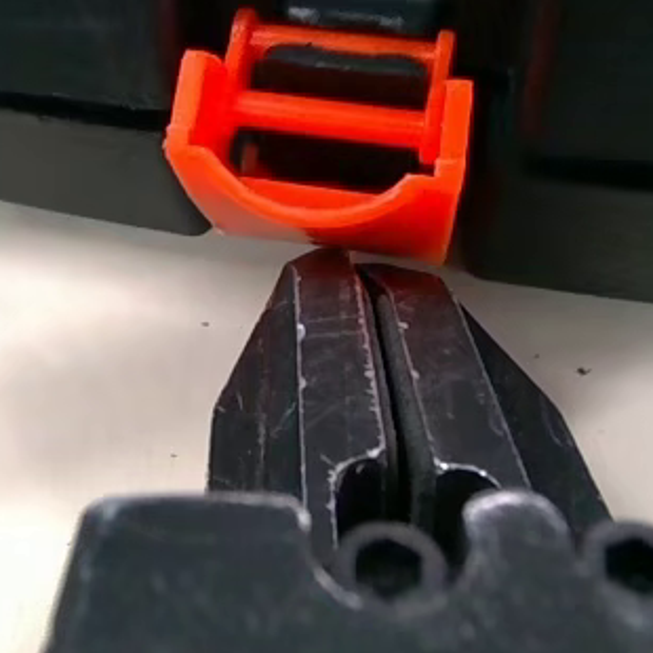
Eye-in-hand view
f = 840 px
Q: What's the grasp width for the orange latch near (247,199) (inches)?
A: 1.0 inches.
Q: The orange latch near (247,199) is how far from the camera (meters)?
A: 0.078 meters.
